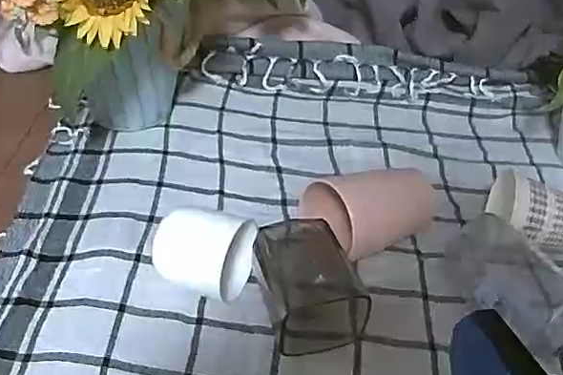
**If this photo were flipped top-to-bottom, which side of the pink cup @ column 366, row 208 would the white cup @ column 202, row 251 be on: left or right?**
Left.

**If I tell a helper to swap the pink cup @ column 366, row 208 with the white cup @ column 202, row 251, in which direction would they carry the white cup @ column 202, row 251 across the image, right or left?**
Right.

